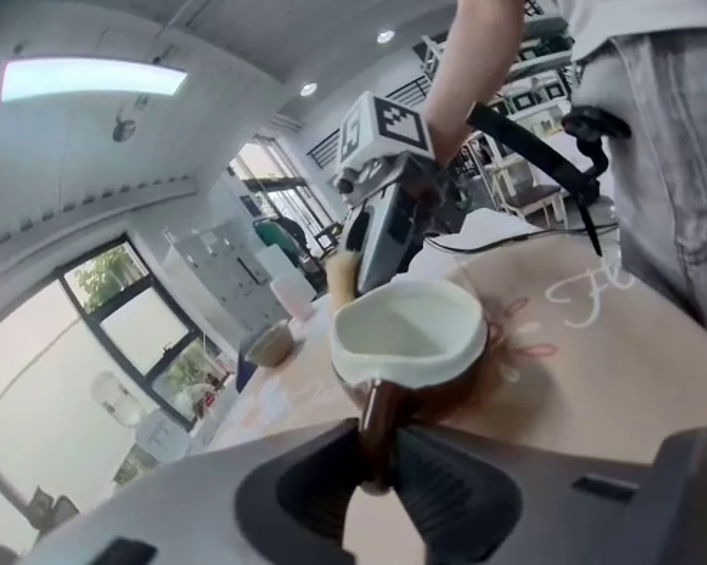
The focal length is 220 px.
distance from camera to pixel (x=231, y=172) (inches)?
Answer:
About 140.8 inches.
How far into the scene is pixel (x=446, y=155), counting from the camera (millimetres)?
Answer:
About 206 millimetres.
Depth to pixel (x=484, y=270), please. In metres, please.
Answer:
About 0.242 metres.
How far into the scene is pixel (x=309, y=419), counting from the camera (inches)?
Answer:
About 8.1 inches.
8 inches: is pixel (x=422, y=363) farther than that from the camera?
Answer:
No.
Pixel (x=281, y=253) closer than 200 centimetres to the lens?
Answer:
No.
